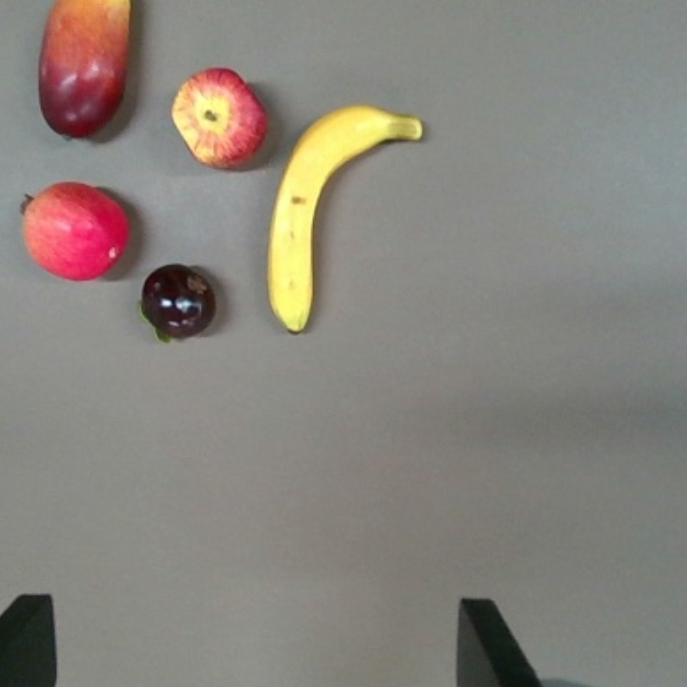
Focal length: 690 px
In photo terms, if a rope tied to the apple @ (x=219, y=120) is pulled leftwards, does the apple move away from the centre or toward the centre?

Away from the centre

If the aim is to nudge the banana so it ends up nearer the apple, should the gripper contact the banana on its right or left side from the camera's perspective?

Right

